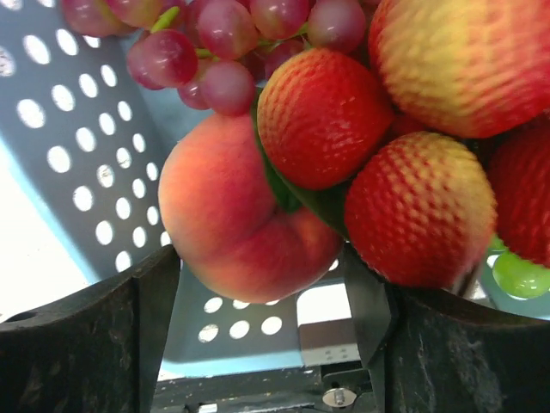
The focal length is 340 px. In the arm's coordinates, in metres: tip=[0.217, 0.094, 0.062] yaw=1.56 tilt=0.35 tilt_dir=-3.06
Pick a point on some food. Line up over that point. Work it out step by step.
Food: pixel (254, 253)
Where the gripper would land: (261, 249)
Gap right in the image ≈ -0.001 m
Gap up in the image ≈ 0.016 m
Image right, in the arm's axes = (cos(yaw), sin(yaw)) = (cos(1.56), sin(1.56)) = (0.011, 1.000)
Image up, in the arm's axes = (-sin(yaw), cos(yaw)) = (-1.000, 0.011)
Move = gap right × image right + gap up × image up = -0.001 × (0.011, 1.000) + 0.016 × (-1.000, 0.011) = (-0.016, -0.001) m
Goal = tip + move = (0.217, 0.094) + (-0.016, -0.001) = (0.201, 0.093) m
Length of the move = √((-0.016)² + (-0.001)²) = 0.016 m
Lined up to begin with (within 0.02 m)? 0.016 < 0.02, so yes
